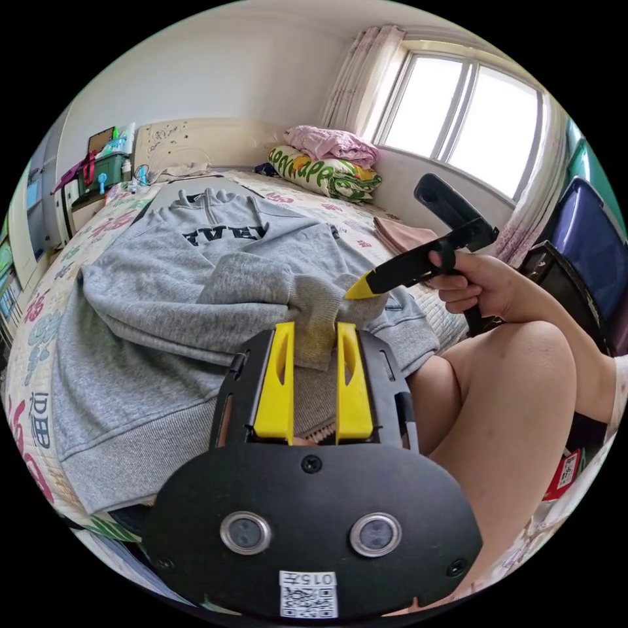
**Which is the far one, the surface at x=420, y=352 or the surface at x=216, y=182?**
the surface at x=216, y=182

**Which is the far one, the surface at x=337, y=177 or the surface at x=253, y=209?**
the surface at x=337, y=177

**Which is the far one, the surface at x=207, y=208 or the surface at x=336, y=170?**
the surface at x=336, y=170

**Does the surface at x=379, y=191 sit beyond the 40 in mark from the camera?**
yes

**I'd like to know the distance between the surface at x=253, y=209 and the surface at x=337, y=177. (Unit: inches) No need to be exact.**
47 in

